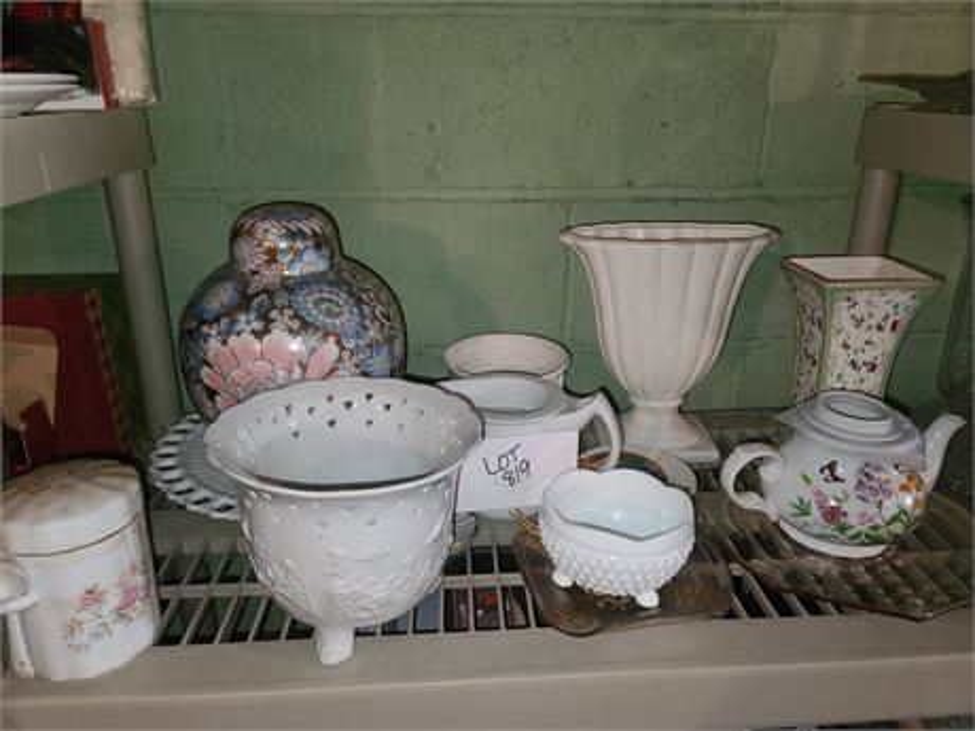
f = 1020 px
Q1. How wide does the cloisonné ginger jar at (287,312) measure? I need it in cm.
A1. About 21.0 centimeters

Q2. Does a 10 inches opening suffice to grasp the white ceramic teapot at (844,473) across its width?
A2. Yes

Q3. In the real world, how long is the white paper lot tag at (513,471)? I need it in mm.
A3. About 123 millimeters

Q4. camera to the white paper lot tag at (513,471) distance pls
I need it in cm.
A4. About 95.2 centimeters

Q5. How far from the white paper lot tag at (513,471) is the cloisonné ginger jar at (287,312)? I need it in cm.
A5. About 26.6 centimeters

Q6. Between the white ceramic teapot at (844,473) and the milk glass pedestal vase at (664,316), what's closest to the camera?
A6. The white ceramic teapot

